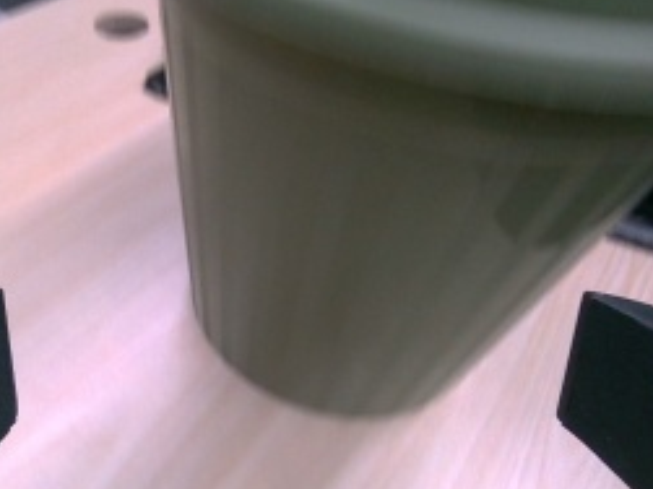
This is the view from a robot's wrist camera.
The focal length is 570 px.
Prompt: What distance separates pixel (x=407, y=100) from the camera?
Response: 5.3 in

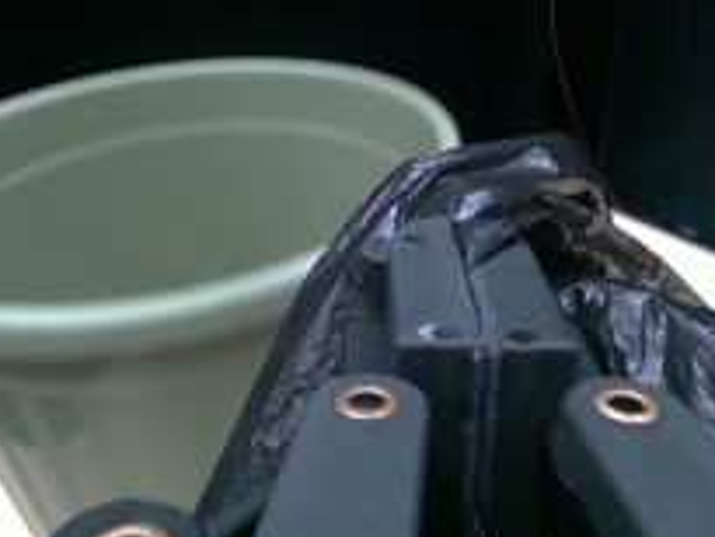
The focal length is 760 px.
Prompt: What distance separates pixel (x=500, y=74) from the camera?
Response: 68.9 in

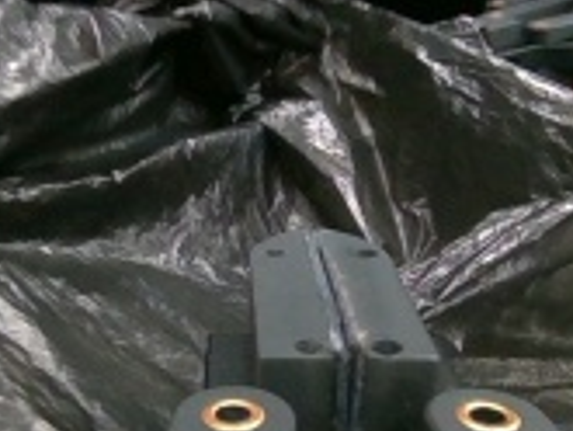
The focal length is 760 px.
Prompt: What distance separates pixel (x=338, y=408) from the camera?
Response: 3.2 in

